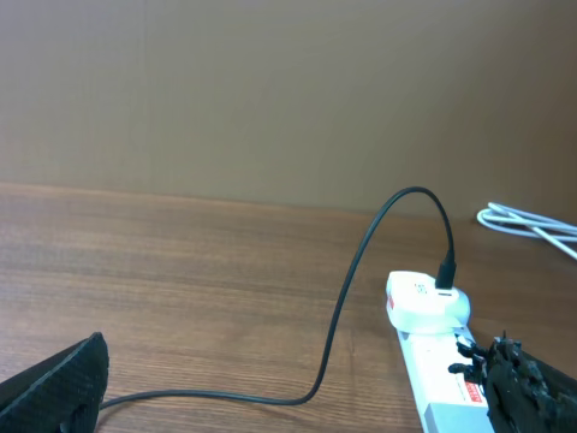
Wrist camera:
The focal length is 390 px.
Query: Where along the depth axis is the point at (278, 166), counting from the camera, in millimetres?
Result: 615
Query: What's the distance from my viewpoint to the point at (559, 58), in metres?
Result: 0.534
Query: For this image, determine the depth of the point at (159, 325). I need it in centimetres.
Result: 36.6
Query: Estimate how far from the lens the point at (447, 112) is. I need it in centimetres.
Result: 57.1
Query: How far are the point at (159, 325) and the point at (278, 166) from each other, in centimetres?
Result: 32.5
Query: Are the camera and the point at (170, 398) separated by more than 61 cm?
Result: Nope
